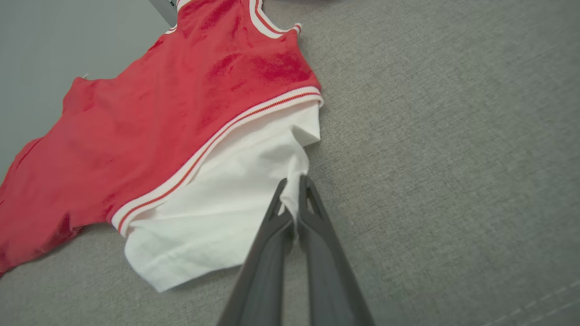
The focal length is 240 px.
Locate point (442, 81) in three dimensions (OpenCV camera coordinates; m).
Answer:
(0.085, -0.046, 0.132)

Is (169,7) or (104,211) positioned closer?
(104,211)

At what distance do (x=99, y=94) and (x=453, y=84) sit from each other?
39.6 cm

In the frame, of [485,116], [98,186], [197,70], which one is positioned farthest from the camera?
[197,70]

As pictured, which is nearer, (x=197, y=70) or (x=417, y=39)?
(x=417, y=39)

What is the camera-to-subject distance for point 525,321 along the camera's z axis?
3.36 inches

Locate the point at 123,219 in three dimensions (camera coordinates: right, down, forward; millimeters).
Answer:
(-106, 36, 147)

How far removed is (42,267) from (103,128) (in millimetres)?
142

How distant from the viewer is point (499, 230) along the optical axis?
0.313 feet

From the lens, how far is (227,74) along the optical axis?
192 mm

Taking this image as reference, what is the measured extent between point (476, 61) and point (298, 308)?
0.16m

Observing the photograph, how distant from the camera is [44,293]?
0.17m

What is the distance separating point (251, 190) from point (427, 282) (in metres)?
0.09

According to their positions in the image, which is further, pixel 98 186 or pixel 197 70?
pixel 197 70

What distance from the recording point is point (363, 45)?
168 millimetres

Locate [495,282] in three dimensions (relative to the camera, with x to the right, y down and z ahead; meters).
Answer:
(0.082, 0.048, 0.091)

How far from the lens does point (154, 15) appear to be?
1.949 ft

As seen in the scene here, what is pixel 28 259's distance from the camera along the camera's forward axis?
19.3cm

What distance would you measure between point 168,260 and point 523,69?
0.21 metres

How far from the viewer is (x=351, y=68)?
161 mm

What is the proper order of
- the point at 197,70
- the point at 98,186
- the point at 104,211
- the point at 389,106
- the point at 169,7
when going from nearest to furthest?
the point at 389,106
the point at 104,211
the point at 98,186
the point at 197,70
the point at 169,7

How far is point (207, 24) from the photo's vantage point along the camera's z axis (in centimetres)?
27.9

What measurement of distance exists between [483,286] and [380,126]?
85mm
